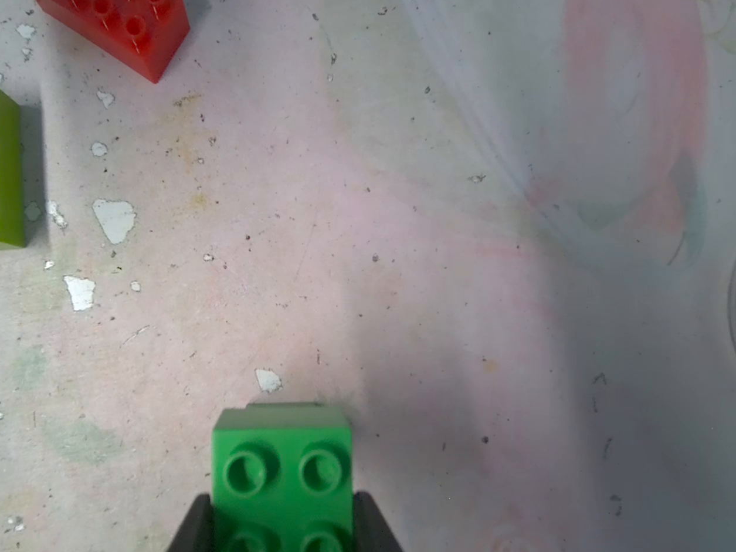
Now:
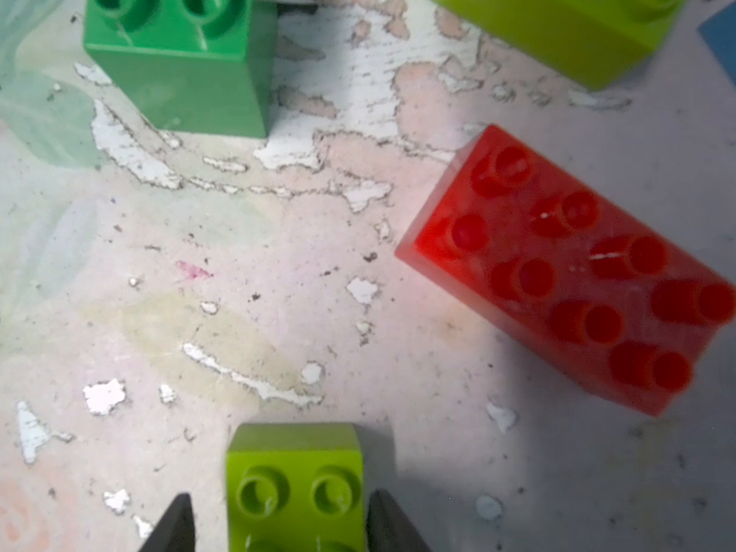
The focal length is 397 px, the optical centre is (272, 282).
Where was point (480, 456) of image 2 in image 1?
[92, 119]
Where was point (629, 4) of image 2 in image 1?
out of view
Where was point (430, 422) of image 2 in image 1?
[64, 102]
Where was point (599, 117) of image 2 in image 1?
out of view
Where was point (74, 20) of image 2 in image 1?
out of view
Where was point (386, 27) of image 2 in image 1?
out of view
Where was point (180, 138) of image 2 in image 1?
out of view
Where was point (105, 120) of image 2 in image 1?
out of view
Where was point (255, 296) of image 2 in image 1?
out of view
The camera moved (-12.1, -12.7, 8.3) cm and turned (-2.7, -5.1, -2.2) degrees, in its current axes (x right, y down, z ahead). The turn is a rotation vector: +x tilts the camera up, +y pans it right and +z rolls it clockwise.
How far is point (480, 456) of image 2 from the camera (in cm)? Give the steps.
Same point in image 1: (92, 119)
Lens distortion: small, but non-square pixels can throw off triangulation
Depth ~ 10.7 cm
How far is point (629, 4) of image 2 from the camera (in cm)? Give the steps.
Same point in image 1: out of view, so can't triangulate
Depth ~ 8.7 cm
